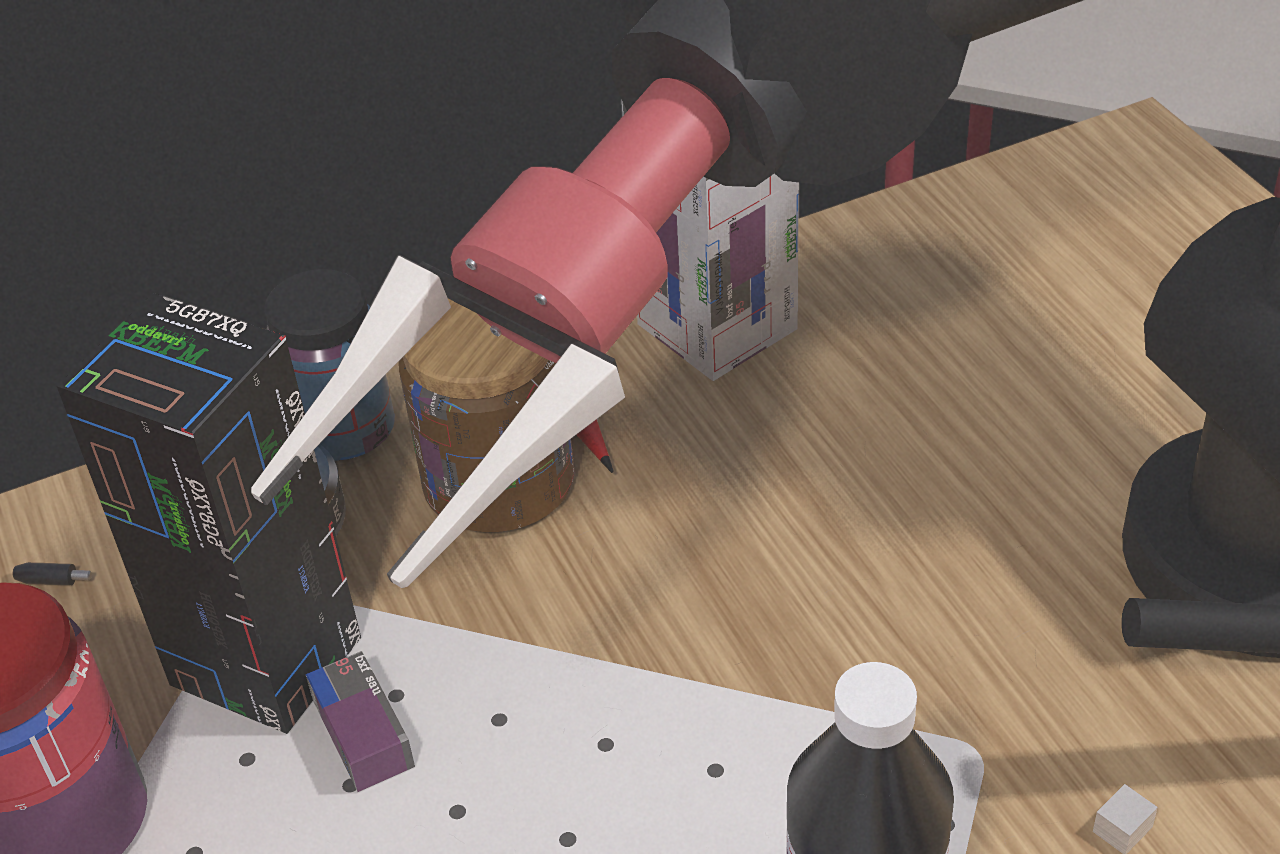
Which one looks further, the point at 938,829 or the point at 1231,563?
the point at 1231,563

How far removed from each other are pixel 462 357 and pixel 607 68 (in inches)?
68.92

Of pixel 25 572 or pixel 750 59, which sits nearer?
pixel 750 59

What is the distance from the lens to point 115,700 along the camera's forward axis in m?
0.962

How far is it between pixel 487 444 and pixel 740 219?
0.654ft

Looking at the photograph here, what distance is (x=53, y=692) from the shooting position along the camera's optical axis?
2.648 feet

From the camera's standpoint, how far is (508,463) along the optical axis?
0.666 m

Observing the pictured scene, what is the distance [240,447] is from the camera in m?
0.825

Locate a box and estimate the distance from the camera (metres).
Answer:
[196,515], 0.834 metres

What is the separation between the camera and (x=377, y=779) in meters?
0.913

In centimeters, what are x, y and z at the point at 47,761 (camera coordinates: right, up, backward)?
(-26.3, -14.9, -81.8)

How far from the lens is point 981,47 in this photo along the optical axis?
1814 millimetres

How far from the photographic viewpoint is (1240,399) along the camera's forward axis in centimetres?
86.1

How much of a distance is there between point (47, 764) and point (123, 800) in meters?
0.067

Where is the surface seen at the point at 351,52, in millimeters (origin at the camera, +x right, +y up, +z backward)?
(-425, 552, -2712)

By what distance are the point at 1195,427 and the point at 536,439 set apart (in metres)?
0.533

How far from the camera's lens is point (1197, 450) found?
100.1 centimetres

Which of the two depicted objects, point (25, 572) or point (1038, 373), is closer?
point (25, 572)
